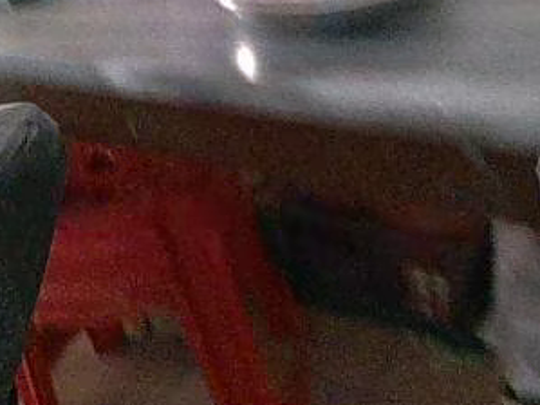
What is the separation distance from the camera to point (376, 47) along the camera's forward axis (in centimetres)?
37.6

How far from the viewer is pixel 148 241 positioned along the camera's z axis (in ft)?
2.436

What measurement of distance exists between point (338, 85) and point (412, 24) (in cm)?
6.9

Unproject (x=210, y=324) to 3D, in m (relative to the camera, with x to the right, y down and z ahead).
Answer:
(-0.064, 0.127, 0.798)

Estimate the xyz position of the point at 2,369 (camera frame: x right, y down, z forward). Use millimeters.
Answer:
(-29, 18, 81)

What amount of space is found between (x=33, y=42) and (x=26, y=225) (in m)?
0.421

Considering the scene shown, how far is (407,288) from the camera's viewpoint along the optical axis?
110.1cm

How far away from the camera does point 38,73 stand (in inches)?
17.68

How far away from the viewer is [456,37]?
0.371 m

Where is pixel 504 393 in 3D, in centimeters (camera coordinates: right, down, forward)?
(23.9, 19.2, 79.5)

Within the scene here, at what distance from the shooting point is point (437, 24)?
0.384 m

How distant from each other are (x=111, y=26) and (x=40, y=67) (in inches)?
2.12

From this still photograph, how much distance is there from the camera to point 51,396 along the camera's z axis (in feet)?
2.877

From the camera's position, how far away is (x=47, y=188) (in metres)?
0.092

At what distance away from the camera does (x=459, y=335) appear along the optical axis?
43.65 inches

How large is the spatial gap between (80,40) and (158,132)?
8.1 cm
